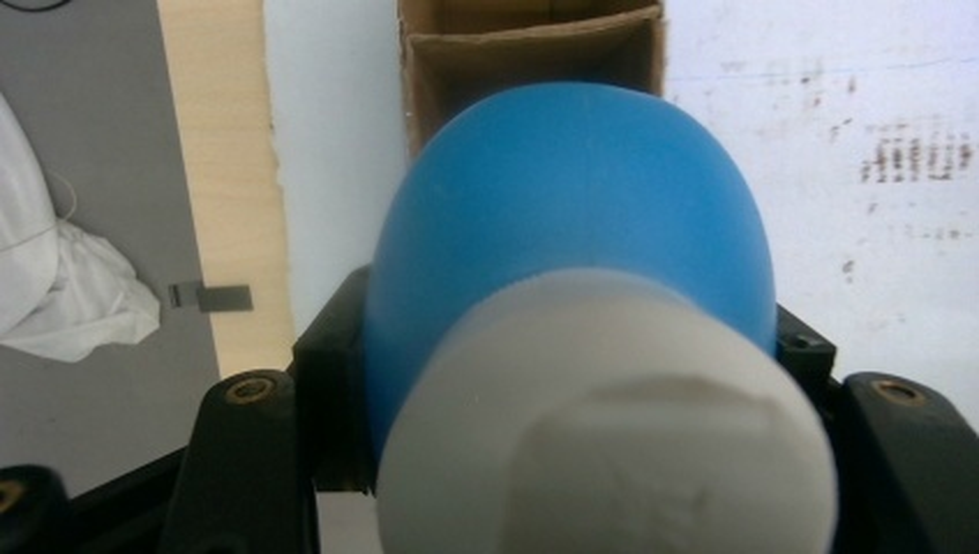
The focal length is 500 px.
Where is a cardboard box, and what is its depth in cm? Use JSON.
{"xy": [483, 47], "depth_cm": 20.2}
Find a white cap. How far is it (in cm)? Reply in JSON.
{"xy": [606, 432], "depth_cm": 5.7}
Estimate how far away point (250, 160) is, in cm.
38.3
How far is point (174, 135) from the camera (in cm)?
101.4
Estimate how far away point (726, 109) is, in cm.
34.4
